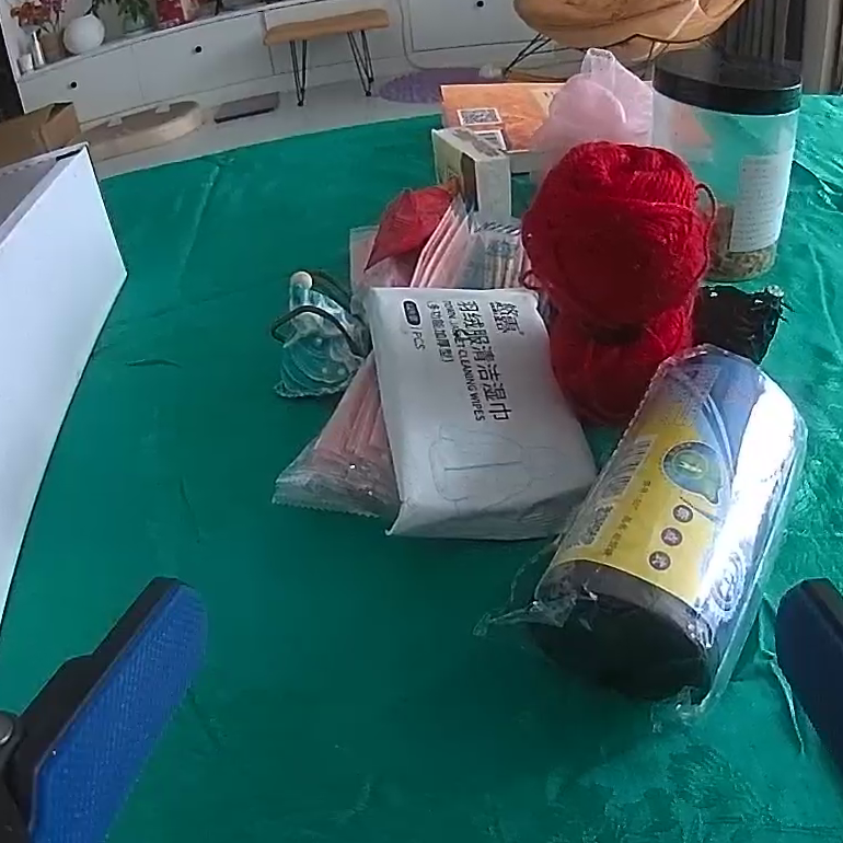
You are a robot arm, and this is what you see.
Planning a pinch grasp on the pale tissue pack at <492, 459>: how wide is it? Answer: Best guess: 7.0cm.
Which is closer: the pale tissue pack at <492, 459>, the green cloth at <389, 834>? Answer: Closer: the green cloth
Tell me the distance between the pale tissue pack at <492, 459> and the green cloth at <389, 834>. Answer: I get 13.2cm.
